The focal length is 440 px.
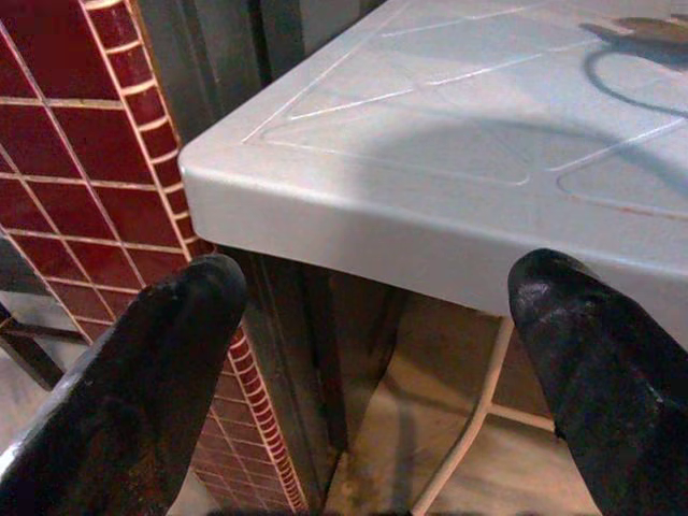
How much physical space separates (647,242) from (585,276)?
9.8cm

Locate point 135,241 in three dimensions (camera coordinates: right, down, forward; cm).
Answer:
(-14.0, -0.8, 28.5)

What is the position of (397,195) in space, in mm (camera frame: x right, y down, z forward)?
(19, -25, 185)

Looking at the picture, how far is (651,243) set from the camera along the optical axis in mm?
160

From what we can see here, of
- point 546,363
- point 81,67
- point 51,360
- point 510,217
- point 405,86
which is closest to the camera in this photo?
point 546,363

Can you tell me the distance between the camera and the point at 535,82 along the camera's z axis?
0.910 ft

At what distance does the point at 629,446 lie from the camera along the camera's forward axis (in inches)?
2.47

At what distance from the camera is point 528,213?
0.571 ft

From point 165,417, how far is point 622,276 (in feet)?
0.502

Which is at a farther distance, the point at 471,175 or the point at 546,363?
the point at 471,175

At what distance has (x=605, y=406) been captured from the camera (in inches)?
2.66

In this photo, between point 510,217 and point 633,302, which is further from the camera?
point 510,217

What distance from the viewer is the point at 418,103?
0.255m

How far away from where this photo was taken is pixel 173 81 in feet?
0.760

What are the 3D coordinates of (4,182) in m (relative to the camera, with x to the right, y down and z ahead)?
(-0.216, -0.044, 0.273)

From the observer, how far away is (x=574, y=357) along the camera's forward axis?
0.076 metres

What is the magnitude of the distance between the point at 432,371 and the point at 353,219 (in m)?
0.837

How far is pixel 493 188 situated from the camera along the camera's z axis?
187 millimetres

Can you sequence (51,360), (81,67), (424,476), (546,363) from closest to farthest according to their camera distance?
(546,363)
(81,67)
(424,476)
(51,360)

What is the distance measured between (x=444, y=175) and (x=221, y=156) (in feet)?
0.343

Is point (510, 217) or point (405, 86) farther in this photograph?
point (405, 86)

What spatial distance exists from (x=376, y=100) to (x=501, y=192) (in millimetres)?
109

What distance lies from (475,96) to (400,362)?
2.586ft
